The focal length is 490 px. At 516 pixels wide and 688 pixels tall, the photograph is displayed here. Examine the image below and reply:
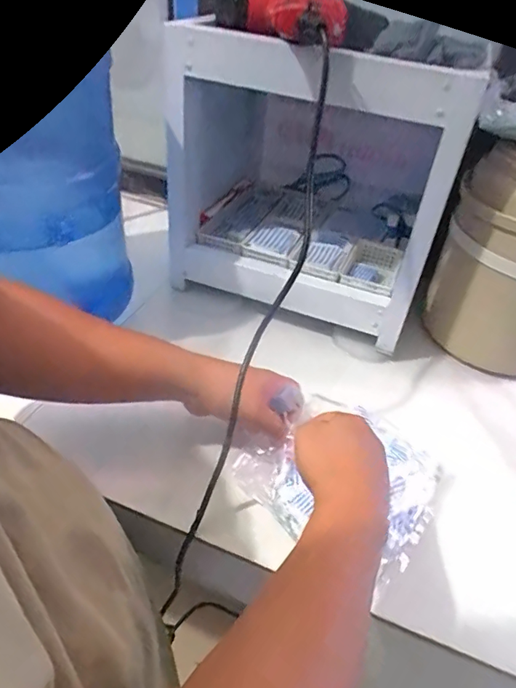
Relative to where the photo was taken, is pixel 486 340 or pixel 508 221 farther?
pixel 486 340

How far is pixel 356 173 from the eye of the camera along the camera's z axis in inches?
34.92

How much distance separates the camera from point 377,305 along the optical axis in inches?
26.12

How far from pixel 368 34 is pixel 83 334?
436 millimetres

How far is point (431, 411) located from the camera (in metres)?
0.659

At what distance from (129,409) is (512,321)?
53.1cm

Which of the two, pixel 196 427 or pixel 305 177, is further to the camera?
pixel 305 177

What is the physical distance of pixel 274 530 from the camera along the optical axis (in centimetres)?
49.0

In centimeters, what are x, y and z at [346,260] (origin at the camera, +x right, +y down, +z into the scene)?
(13.3, -12.5, 73.3)

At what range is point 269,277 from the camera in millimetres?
698

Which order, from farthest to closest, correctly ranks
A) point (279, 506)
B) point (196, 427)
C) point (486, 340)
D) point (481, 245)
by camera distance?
1. point (486, 340)
2. point (481, 245)
3. point (196, 427)
4. point (279, 506)

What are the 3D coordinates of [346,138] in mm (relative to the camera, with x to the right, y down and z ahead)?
(163, -378, 900)

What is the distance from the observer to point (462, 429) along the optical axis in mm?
638

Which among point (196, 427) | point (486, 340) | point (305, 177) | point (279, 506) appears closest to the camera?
point (279, 506)

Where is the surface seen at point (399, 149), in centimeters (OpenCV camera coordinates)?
(20.9, -28.7, 72.3)

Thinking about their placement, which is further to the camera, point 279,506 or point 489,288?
point 489,288

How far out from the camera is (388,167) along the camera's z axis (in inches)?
30.34

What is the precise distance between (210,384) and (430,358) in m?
0.375

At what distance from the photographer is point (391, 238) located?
2.656ft

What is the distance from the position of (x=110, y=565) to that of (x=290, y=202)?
721mm

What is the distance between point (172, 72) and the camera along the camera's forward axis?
598 mm

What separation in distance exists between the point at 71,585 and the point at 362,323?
50.8 centimetres

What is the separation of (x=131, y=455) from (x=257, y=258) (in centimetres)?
33.2
